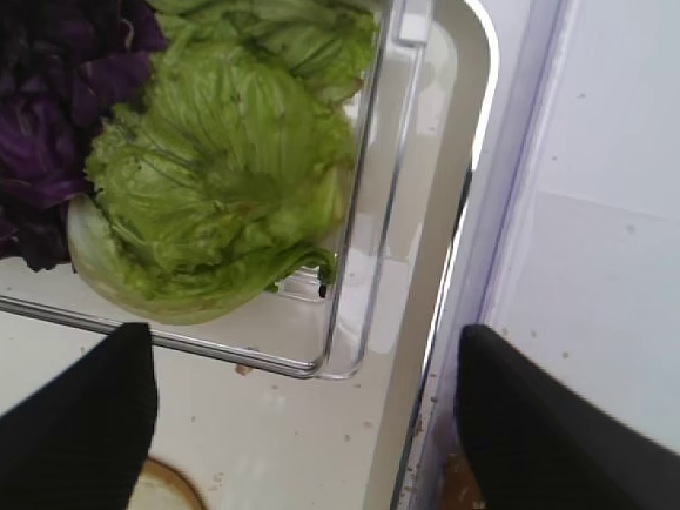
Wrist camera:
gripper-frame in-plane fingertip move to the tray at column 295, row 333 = 0.2 inches left, 2.6 inches down
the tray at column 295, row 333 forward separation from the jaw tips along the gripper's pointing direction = 4.5 inches
